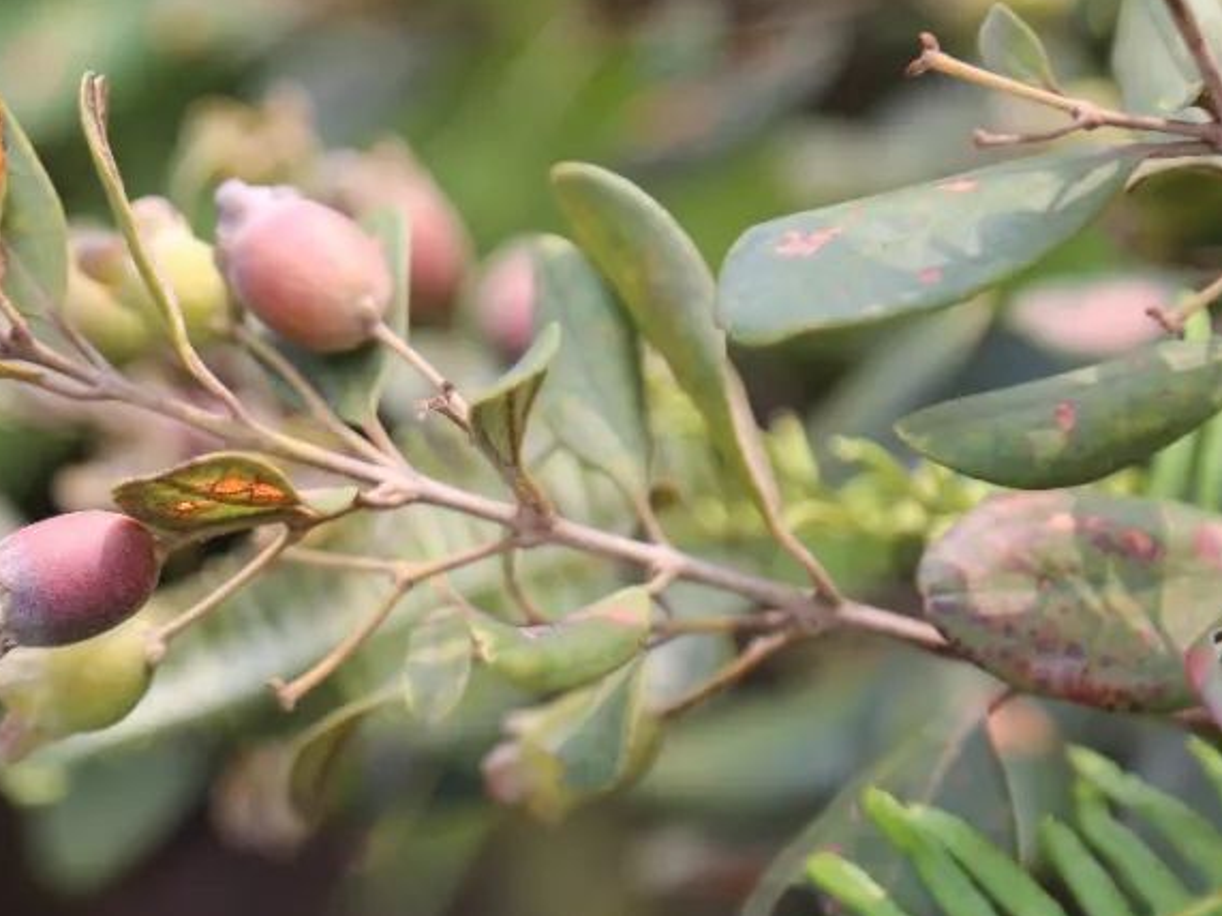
Query: hey which is further back, the spot at pixel 839,501 or the spotted leaf at 910,245
Tell me briefly.
Result: It would be the spot at pixel 839,501.
Query: Is the plant branch at 1051,101 more distant from the camera than 100 mm?
Result: Yes.
Query: Checking: how far is the spot at pixel 60,709 from my camera right now? No need to be exact. Tell me briefly.
Result: 281 mm or so.
Query: how far the spotted leaf at 910,245 from the plant branch at 1051,101
No need to be exact. Tell me briefly.
Result: roughly 15 mm
Query: Range to the spot at pixel 608,724? No need to be exact. Tell me briefly.
Result: Roughly 283 mm.
Query: Does the gap between the lens and the spot at pixel 1062,542 exceed 100 mm?
Result: Yes.
